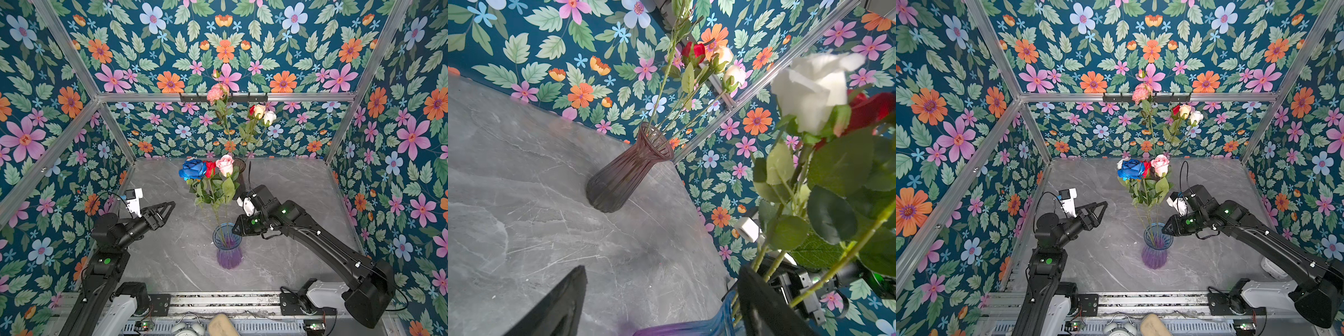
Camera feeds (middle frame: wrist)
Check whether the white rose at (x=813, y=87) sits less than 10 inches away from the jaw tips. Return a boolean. True
